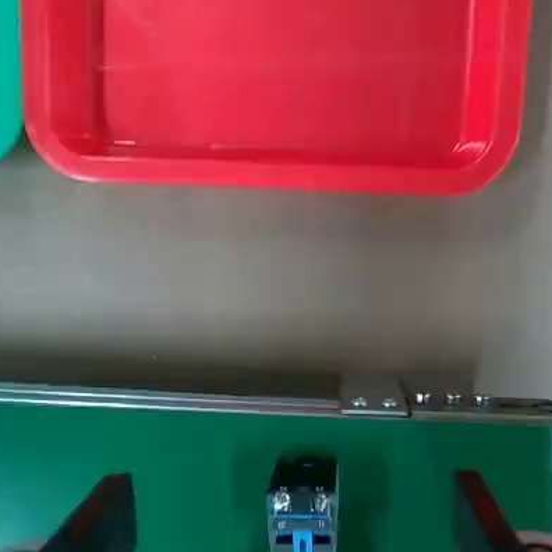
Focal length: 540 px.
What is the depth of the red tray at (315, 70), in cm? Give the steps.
Real size ≈ 26.2 cm
Edges: (25, 72), (524, 72)
Size in pixels = 524 - 25 = 499 px
Depth = focal length · real size / size in pixels = 540 · 26.2 / 499 = 28.4 cm
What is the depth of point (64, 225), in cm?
32.2
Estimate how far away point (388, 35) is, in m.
0.30
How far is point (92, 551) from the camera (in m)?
0.12
